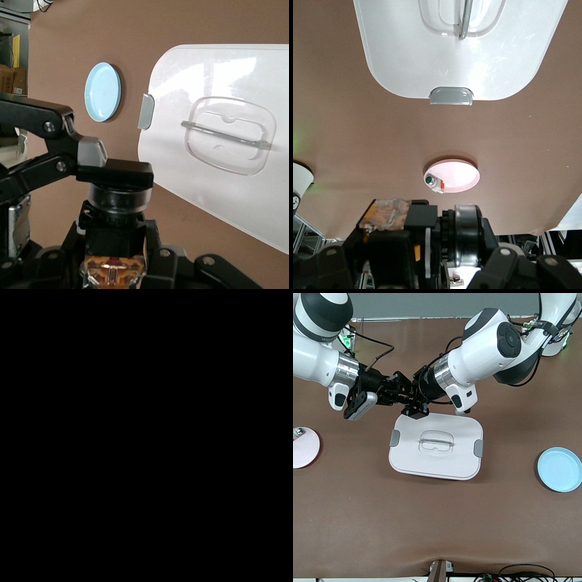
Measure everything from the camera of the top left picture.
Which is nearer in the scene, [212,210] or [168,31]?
[212,210]

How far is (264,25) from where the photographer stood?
0.444 meters

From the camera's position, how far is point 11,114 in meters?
0.110

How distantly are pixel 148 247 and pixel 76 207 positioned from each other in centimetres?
87.2

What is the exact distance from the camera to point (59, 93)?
996 mm

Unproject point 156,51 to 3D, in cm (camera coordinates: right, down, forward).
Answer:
(3.0, -23.1, 61.9)

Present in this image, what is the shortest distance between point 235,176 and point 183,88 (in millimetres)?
152

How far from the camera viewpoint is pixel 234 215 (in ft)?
1.126

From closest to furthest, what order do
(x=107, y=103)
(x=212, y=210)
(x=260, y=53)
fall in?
(x=260, y=53)
(x=212, y=210)
(x=107, y=103)

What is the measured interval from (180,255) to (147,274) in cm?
3.0

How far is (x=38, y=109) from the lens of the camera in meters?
0.110

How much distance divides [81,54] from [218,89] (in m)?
0.660

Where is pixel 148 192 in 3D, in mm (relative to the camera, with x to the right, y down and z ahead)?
(2, 25, 130)

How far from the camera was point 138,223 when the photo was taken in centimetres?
13.7

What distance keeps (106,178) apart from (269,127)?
253 mm

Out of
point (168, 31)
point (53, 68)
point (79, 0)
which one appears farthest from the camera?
point (53, 68)

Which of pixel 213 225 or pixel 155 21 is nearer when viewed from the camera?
pixel 213 225

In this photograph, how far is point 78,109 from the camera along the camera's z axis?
35.25 inches

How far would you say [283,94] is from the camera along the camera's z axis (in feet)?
0.970

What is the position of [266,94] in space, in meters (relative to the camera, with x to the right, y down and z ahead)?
(0.148, -0.061, 0.308)

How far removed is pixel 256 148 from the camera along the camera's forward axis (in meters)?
0.318

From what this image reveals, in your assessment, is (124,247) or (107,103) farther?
(107,103)

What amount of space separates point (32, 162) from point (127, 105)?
23.53 inches
